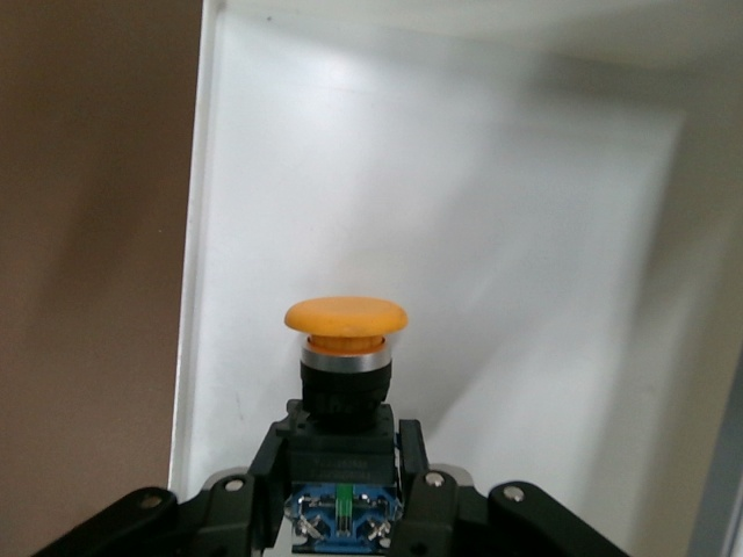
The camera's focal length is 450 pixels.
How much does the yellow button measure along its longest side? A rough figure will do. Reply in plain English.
38 mm, roughly.

